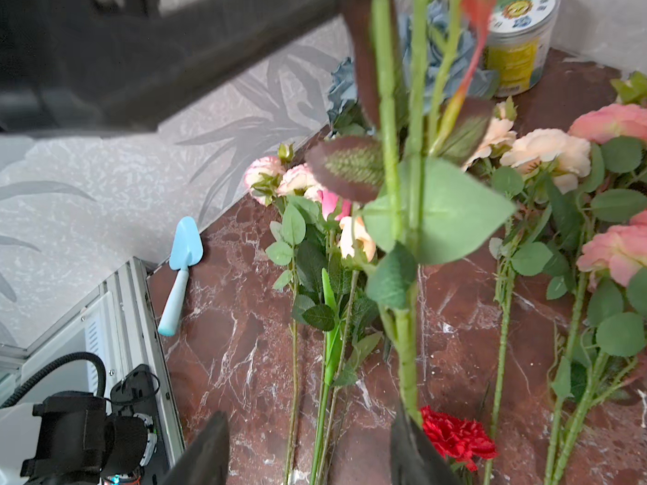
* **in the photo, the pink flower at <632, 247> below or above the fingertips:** above
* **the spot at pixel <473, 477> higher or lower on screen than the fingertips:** lower
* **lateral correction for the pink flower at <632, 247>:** 26 cm right
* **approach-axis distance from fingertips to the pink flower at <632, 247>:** 16 cm
